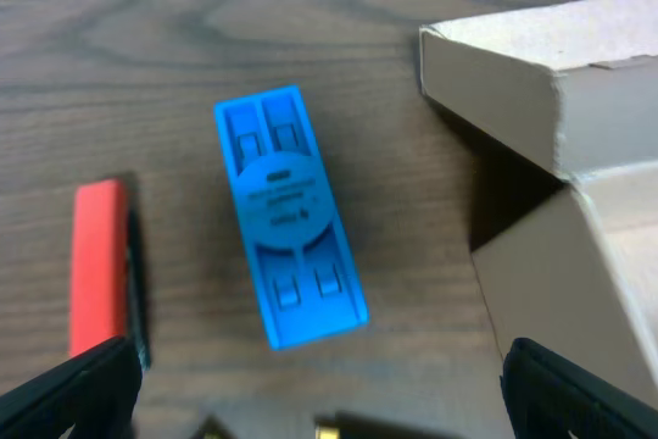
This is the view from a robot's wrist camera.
the box at <609, 315> distance to camera	12.9 centimeters
the blue package at <300, 260> distance to camera	20.2 centimeters
L/R of the box at <609, 315> w.r.t. gripper	right
the blue package at <300, 260> left/right from fingers	left: 0.9 centimeters
